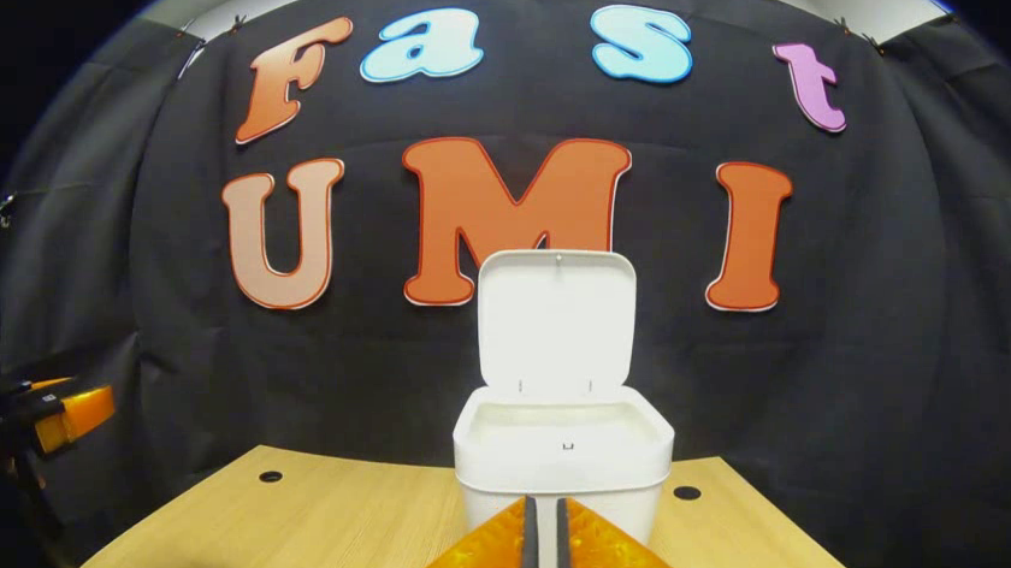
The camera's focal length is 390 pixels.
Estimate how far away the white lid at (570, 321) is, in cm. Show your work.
Physical span ≈ 18.2 cm
Opposite edges: (478, 319), (633, 323)
Span in the image = sqrt((633 - 478)^2 + (323 - 319)^2) = 155 px
Depth = focal length * physical span / span in the image = 390 * 18.2 / 155 = 45.8 cm
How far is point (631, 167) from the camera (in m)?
0.533
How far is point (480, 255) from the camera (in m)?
0.578
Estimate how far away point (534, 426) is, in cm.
45.0
